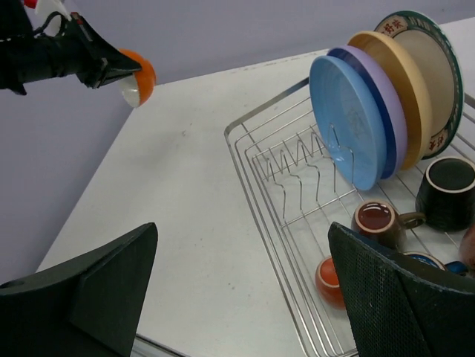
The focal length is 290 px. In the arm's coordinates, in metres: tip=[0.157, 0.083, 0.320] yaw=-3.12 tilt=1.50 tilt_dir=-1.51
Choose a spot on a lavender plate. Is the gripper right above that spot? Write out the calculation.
Lavender plate: pixel (360, 61)
Where the gripper would land: (350, 321)
Gap right in the picture ≈ 0.094 m
Gap up in the picture ≈ 0.236 m
Picture right, in the arm's axes = (cos(yaw), sin(yaw)) = (cos(-3.12), sin(-3.12)) = (-1.000, -0.022)
Picture up, in the arm's axes = (-sin(yaw), cos(yaw)) = (0.022, -1.000)
Move = gap right × picture right + gap up × picture up = 0.094 × (-1.000, -0.022) + 0.236 × (0.022, -1.000) = (-0.089, -0.238) m
Goal = tip + move = (0.157, 0.083) + (-0.089, -0.238) = (0.068, -0.155) m
Length of the move = √((-0.089)² + (-0.238)²) = 0.254 m
Lined up (within 0.02 m)? 0.254 ≥ 0.02, so no
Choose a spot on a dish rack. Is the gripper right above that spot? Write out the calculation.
Dish rack: pixel (295, 190)
Where the gripper would land: (350, 321)
Gap right in the picture ≈ -0.052 m
Gap up in the picture ≈ 0.221 m
Picture right, in the arm's axes = (cos(yaw), sin(yaw)) = (cos(-3.12), sin(-3.12)) = (-1.000, -0.022)
Picture up, in the arm's axes = (-sin(yaw), cos(yaw)) = (0.022, -1.000)
Move = gap right × picture right + gap up × picture up = -0.052 × (-1.000, -0.022) + 0.221 × (0.022, -1.000) = (0.057, -0.220) m
Goal = tip + move = (0.157, 0.083) + (0.057, -0.220) = (0.214, -0.137) m
Length of the move = √(0.057² + (-0.220)²) = 0.227 m
Lined up (within 0.02 m)? 0.227 ≥ 0.02, so no
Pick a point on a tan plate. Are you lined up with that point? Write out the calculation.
Tan plate: pixel (391, 56)
Where the gripper would land: (350, 321)
Gap right in the picture ≈ 0.127 m
Gap up in the picture ≈ 0.235 m
Picture right, in the arm's axes = (cos(yaw), sin(yaw)) = (cos(-3.12), sin(-3.12)) = (-1.000, -0.022)
Picture up, in the arm's axes = (-sin(yaw), cos(yaw)) = (0.022, -1.000)
Move = gap right × picture right + gap up × picture up = 0.127 × (-1.000, -0.022) + 0.235 × (0.022, -1.000) = (-0.122, -0.238) m
Goal = tip + move = (0.157, 0.083) + (-0.122, -0.238) = (0.035, -0.155) m
Length of the move = √((-0.122)² + (-0.238)²) = 0.267 m
Lined up (within 0.02 m)? 0.267 ≥ 0.02, so no
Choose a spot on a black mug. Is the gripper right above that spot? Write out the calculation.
Black mug: pixel (446, 195)
Where the gripper would land: (350, 321)
Gap right in the picture ≈ 0.139 m
Gap up in the picture ≈ 0.100 m
Picture right, in the arm's axes = (cos(yaw), sin(yaw)) = (cos(-3.12), sin(-3.12)) = (-1.000, -0.022)
Picture up, in the arm's axes = (-sin(yaw), cos(yaw)) = (0.022, -1.000)
Move = gap right × picture right + gap up × picture up = 0.139 × (-1.000, -0.022) + 0.100 × (0.022, -1.000) = (-0.137, -0.103) m
Goal = tip + move = (0.157, 0.083) + (-0.137, -0.103) = (0.020, -0.020) m
Length of the move = √((-0.137)² + (-0.103)²) = 0.171 m
Lined up (within 0.02 m)? 0.171 ≥ 0.02, so no
